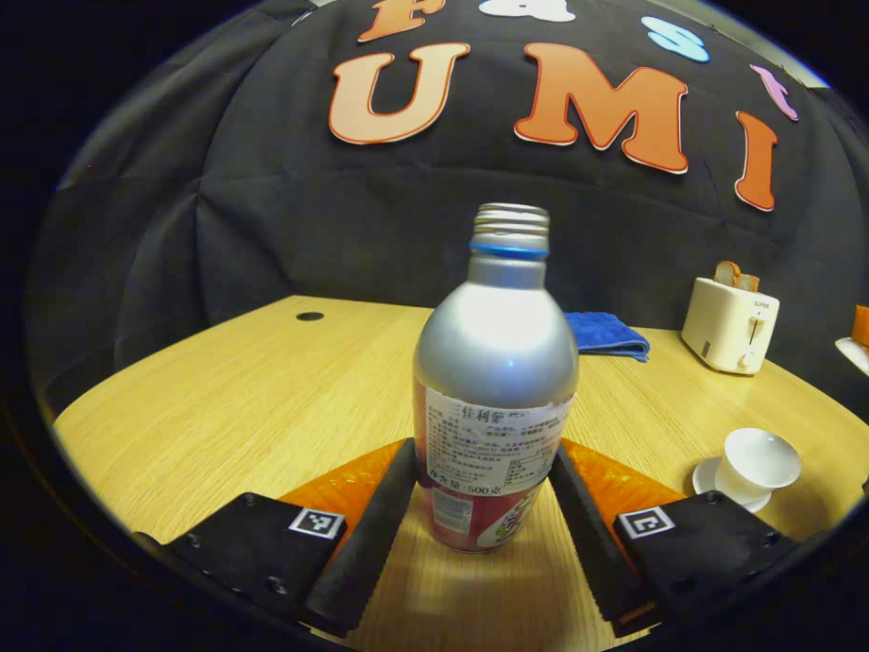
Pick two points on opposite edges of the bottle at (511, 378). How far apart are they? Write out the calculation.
Actual span ≈ 5.6 cm
Edges: (415, 374), (577, 381)
Span in pixels = √((577 - 415)² + (381 - 374)²) = 162 px
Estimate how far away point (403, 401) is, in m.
0.311
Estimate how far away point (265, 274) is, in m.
0.595
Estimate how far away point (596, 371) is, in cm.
42.5
